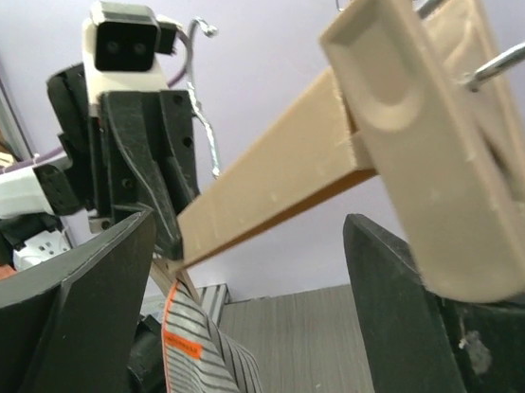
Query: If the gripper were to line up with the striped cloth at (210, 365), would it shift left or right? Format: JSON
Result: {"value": "left"}
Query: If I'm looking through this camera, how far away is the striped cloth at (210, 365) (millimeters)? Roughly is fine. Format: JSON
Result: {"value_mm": 244}
